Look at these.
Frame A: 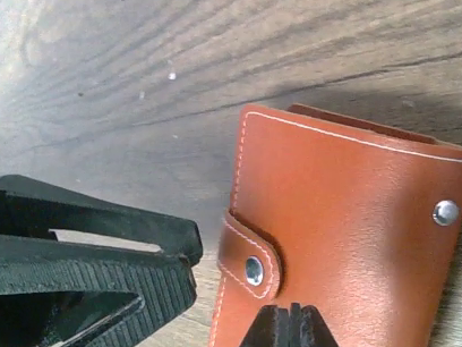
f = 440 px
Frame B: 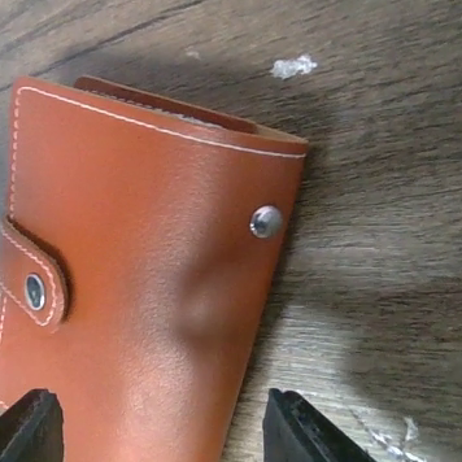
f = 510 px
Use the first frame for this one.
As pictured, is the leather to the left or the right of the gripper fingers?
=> right
